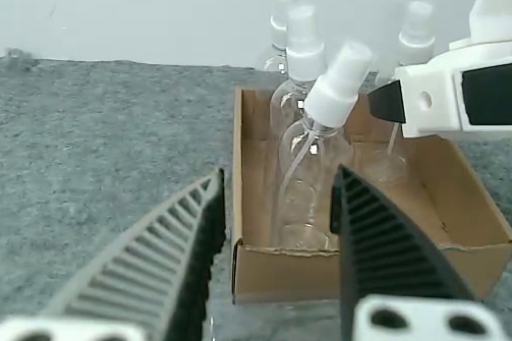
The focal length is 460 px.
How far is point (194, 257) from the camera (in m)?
0.095
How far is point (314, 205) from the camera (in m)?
0.277
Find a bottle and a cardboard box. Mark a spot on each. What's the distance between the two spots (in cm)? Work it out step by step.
Bottle: at (306, 57), depth ≈ 26.2 cm
Cardboard box: at (444, 196), depth ≈ 33.9 cm
Difference in the image plane ≈ 14.3 cm
Depth difference = 33.9 − 26.2 = 7.7 cm
Distance = √(difference in the image plane² + depth difference²) = √(14.3² + 7.7²) = 16.2 cm
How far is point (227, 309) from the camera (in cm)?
26.6
